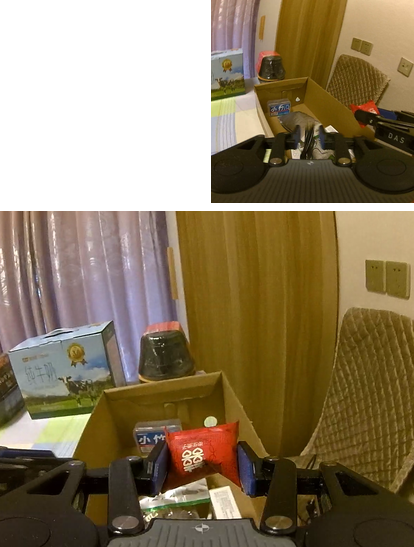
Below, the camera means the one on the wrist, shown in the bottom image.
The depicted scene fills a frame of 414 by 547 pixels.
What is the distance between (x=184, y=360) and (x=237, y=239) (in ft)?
1.24

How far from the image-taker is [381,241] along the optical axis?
19.43 inches

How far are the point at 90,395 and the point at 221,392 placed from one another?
32.6cm

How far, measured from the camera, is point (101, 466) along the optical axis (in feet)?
1.10

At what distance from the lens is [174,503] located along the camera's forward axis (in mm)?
264

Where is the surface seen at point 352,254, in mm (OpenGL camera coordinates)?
(427, 368, -626)

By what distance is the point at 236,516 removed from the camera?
0.774ft

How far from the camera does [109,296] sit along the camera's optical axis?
131.3 centimetres

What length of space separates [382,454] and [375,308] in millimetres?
379

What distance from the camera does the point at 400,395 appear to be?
465 mm

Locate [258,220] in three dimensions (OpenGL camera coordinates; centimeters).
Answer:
(14.3, 43.7, -62.2)

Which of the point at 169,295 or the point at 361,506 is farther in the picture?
the point at 169,295

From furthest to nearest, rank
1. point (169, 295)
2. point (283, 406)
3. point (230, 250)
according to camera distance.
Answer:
point (169, 295) > point (283, 406) > point (230, 250)

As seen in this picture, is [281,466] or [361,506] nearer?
[361,506]

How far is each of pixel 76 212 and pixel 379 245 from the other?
4.788ft

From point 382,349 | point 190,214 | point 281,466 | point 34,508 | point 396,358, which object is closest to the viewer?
point 34,508

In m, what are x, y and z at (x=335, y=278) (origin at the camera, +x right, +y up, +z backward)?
(0.406, 0.318, -0.717)

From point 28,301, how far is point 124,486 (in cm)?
160.4

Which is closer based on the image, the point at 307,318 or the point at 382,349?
the point at 382,349

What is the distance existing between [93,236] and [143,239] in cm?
29.5

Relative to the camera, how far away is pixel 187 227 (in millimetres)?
608

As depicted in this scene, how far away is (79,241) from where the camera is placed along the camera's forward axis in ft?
3.94

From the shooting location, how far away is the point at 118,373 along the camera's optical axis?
62.5cm
